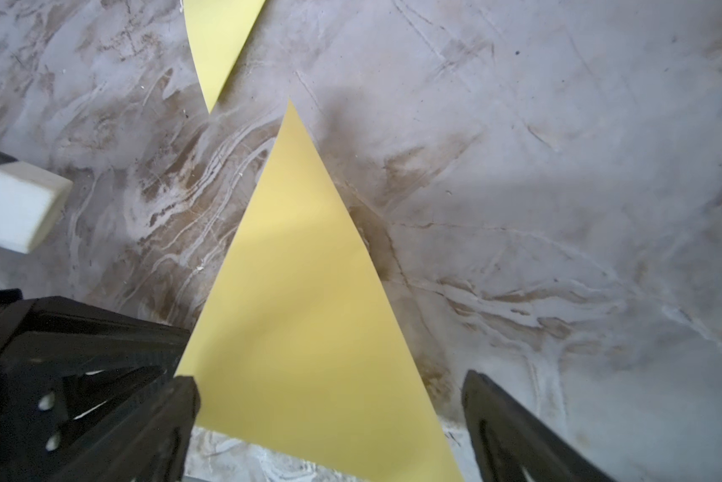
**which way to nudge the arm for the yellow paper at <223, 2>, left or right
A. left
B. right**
A. left

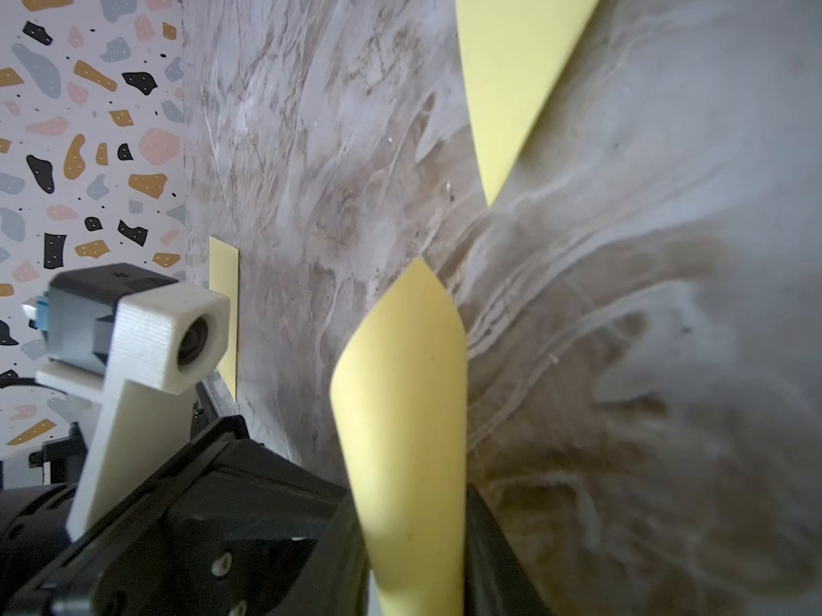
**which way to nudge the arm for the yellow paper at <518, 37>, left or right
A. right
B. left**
A. right

